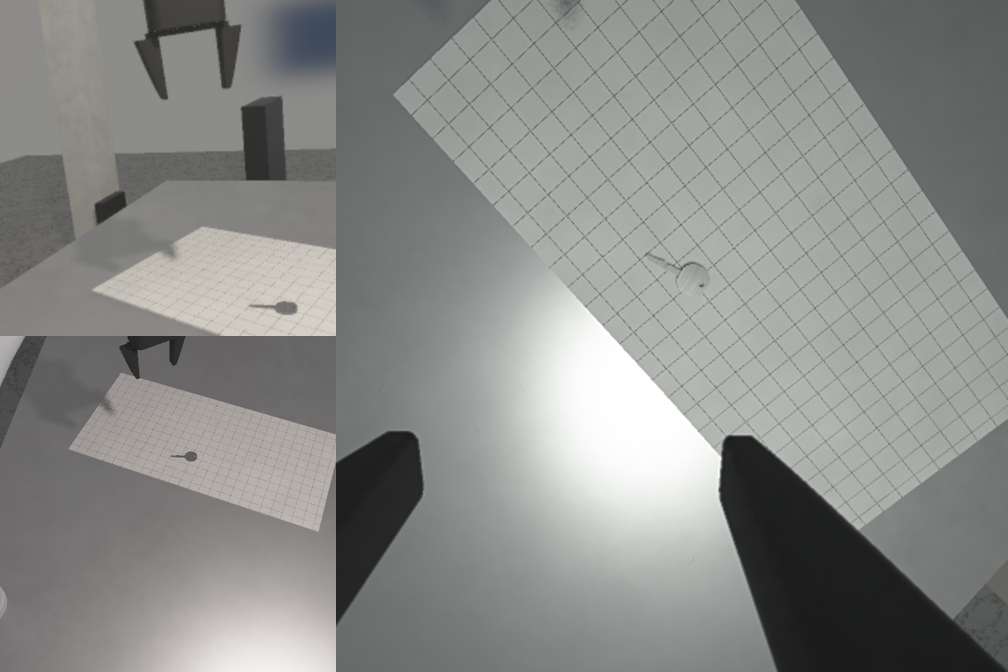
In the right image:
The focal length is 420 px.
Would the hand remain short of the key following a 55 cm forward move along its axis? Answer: No
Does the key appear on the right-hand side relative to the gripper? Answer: Yes
